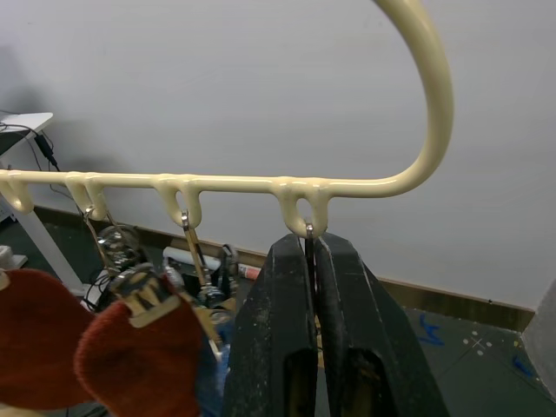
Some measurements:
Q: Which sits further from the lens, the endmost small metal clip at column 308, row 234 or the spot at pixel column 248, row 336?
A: The endmost small metal clip at column 308, row 234.
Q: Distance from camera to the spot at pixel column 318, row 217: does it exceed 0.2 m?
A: No.
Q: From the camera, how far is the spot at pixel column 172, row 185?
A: 0.109 m.
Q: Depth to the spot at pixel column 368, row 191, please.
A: 0.093 m.
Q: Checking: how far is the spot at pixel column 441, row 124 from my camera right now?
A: 0.073 m.
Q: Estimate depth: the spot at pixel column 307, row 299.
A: 0.068 m.
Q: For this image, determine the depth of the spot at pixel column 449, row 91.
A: 0.070 m.
